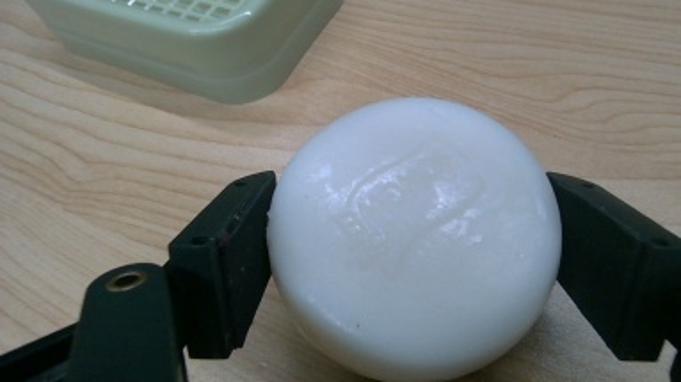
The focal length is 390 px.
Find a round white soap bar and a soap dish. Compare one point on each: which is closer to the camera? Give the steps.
Round white soap bar: at (415, 230), depth ≈ 6.9 cm
Soap dish: at (212, 31), depth ≈ 12.8 cm
Comparison: 6.9 < 12.8
Answer: round white soap bar
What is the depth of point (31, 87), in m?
0.168
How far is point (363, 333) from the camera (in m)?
0.065
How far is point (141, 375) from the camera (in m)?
0.046
